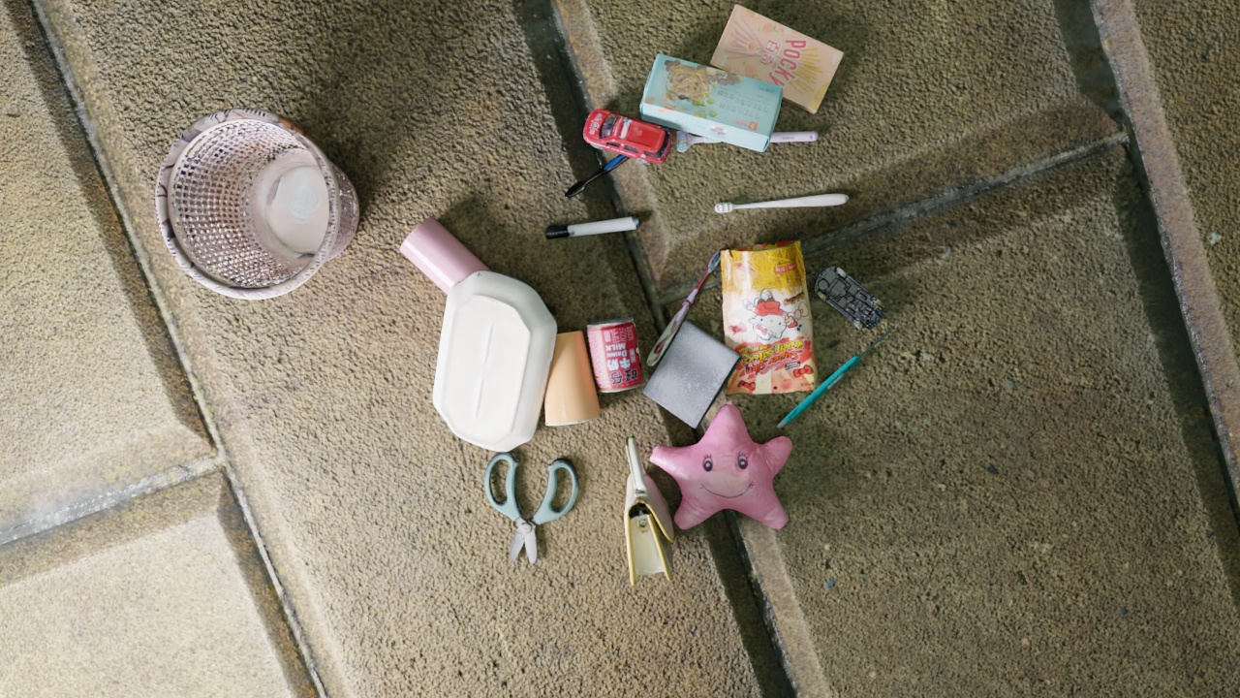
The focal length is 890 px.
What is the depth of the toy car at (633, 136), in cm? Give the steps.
Edges: (584, 123), (671, 149)
Real span ~ 12.0 cm
Span in the image = sqrt((671 - 584)**2 + (149 - 123)**2) = 91 px
Depth = focal length * real span / span in the image = 890 * 12.0 / 91 = 117.4 cm
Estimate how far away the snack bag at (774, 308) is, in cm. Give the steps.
Edges: (766, 244), (774, 394)
Real span ~ 20.4 cm
Span in the image = sqrt((774 - 766)**2 + (394 - 244)**2) = 150 px
Depth = focal length * real span / span in the image = 890 * 20.4 / 150 = 121.0 cm
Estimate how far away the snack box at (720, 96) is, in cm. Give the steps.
Edges: (645, 84), (777, 120)
Real span ~ 17.8 cm
Span in the image = sqrt((777 - 645)**2 + (120 - 84)**2) = 137 px
Depth = focal length * real span / span in the image = 890 * 17.8 / 137 = 115.6 cm
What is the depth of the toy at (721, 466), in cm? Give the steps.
Edges: (649, 458), (787, 458)
Real span ~ 18.9 cm
Span in the image = 787 - 649 = 138 px
Depth = focal length * real span / span in the image = 890 * 18.9 / 138 = 121.9 cm
